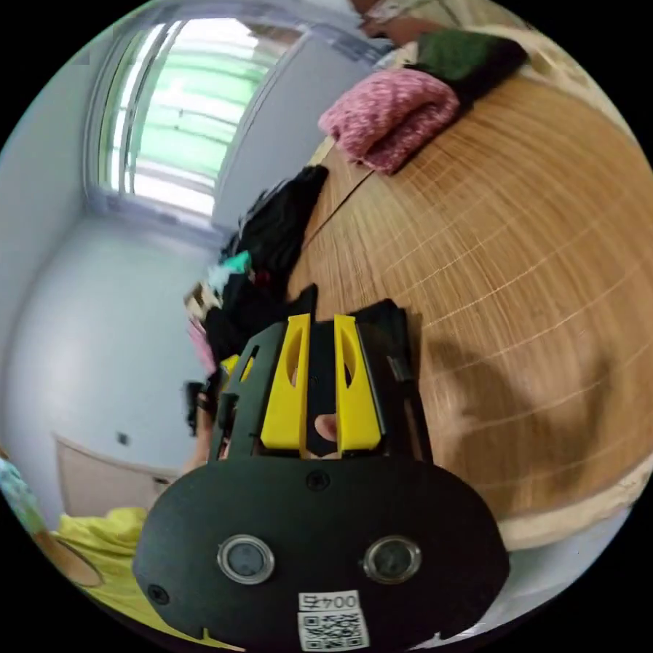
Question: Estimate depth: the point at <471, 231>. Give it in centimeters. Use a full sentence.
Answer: Looking through the camera, the point at <471, 231> is about 25 centimeters away.

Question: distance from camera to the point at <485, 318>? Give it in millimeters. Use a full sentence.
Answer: The distance between the lens and the point at <485, 318> is 213 millimeters.

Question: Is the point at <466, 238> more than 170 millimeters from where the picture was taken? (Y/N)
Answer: Y

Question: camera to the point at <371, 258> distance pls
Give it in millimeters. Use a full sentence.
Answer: Along the camera's viewing axis, the point at <371, 258> is 435 millimeters out.

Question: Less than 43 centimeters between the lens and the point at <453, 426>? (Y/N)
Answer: Y

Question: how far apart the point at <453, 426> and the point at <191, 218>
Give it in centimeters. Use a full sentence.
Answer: The estimated distance from the point at <191, 218> to the point at <453, 426> is 342 centimeters.

